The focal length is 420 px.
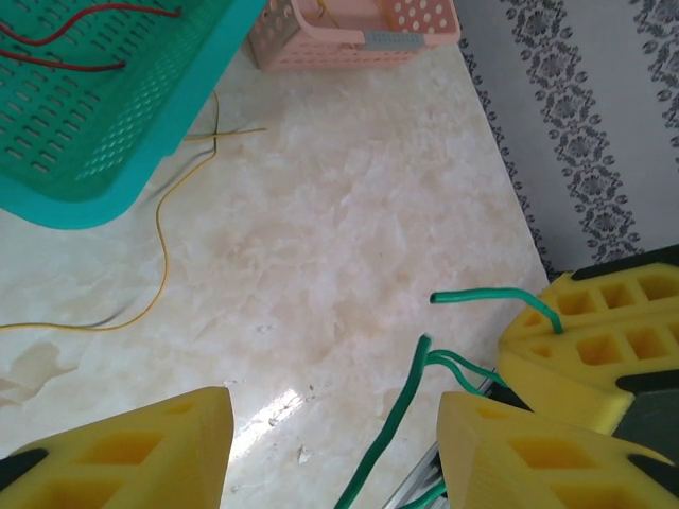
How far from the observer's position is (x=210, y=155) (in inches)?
13.46

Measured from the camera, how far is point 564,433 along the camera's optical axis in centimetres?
7.2

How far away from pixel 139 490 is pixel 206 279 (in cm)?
28.2

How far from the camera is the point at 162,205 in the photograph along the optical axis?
1.032 ft

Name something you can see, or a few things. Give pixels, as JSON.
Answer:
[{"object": "green cable", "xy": [388, 429]}]

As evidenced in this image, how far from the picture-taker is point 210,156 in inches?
13.45

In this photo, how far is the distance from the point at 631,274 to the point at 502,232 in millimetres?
462

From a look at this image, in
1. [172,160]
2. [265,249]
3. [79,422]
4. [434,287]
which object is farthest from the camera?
[434,287]

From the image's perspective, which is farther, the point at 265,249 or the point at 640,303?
the point at 265,249

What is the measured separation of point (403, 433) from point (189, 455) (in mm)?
398

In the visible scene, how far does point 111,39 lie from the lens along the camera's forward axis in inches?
11.88

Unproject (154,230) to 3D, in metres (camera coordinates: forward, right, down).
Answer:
(0.309, -0.132, -0.020)

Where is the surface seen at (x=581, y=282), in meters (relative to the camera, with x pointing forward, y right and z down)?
(0.143, 0.086, 0.008)

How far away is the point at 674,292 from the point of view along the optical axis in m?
0.127

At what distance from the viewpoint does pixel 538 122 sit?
613mm

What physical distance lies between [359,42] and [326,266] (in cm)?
19.5

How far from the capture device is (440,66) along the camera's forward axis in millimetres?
538

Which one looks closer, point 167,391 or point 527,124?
point 167,391
